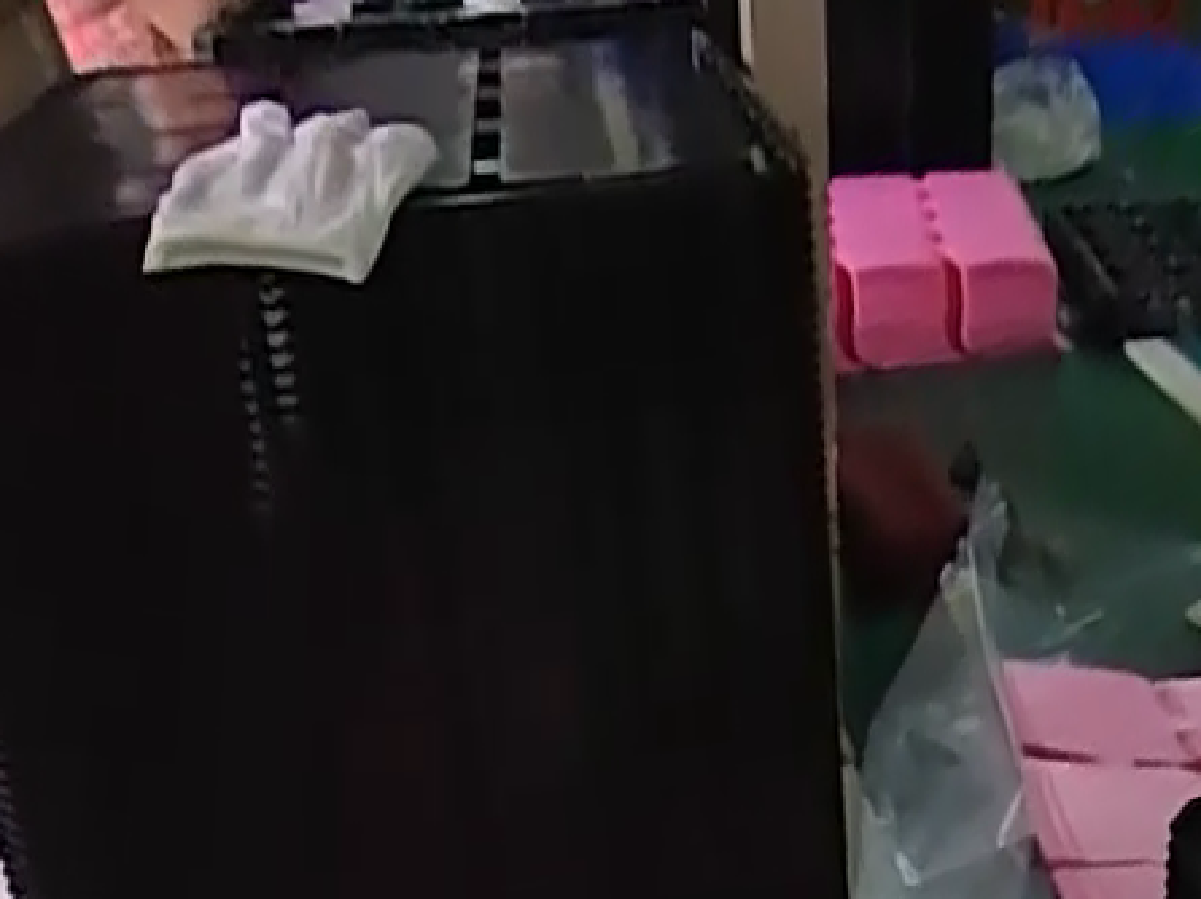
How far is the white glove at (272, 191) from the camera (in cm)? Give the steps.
Edges: (143, 271), (435, 143)
Actual size: about 11.8 cm
Apparent size = sqrt((435 - 143)^2 + (271 - 143)^2) = 319 px
Focal length: about 1680 px
Depth = focal length * actual size / apparent size = 1680 * 11.8 / 319 = 62.1 cm
